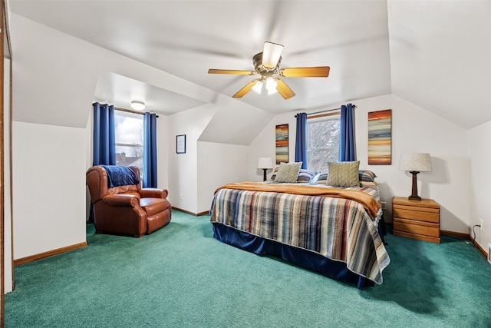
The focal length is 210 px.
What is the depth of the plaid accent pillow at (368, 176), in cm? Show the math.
Opposite edges: (358, 175), (376, 176)
Physical size ≈ 29.2 cm
Apparent size = √((376 - 358)² + (176 - 175)²) = 18 px
Distance from the camera = focal length × physical size / apparent size = 210 × 29.2 / 18 = 340.7 cm
